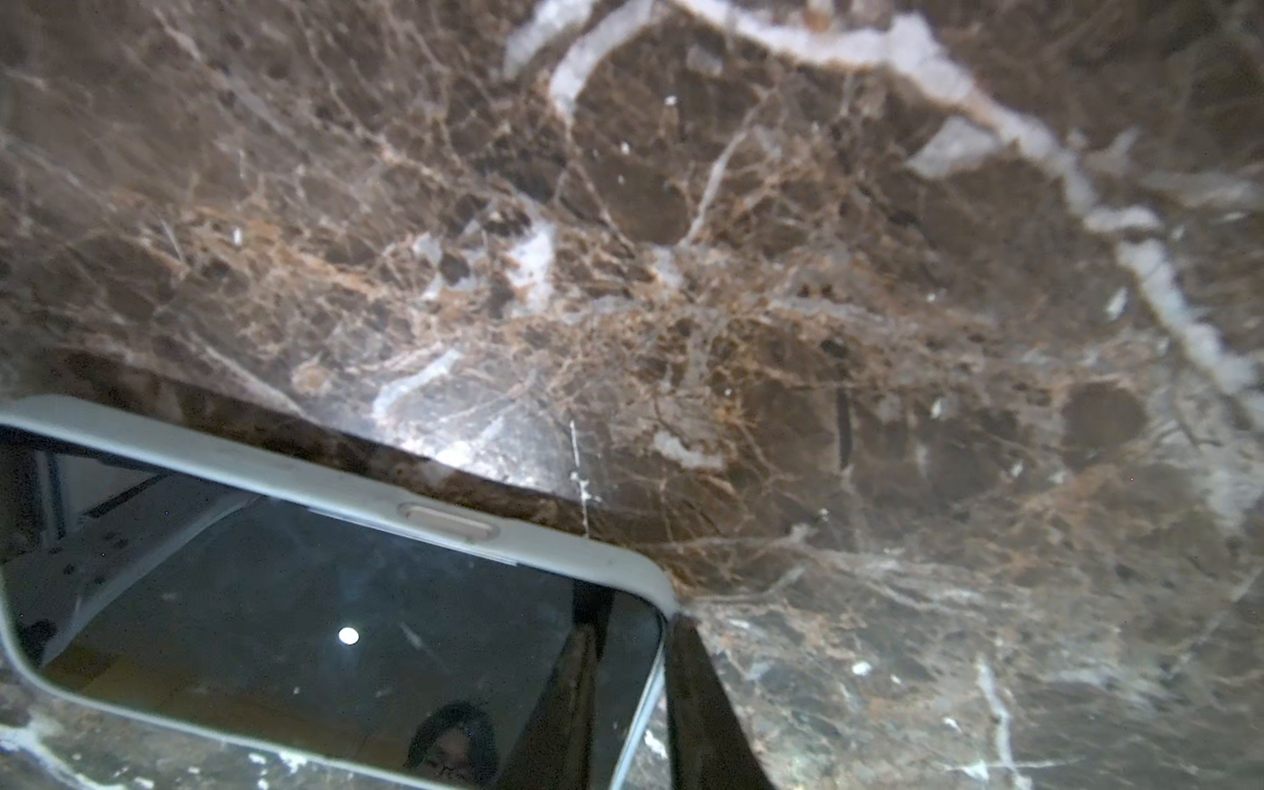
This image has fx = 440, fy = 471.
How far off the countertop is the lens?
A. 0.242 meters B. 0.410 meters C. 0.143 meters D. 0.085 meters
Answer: D
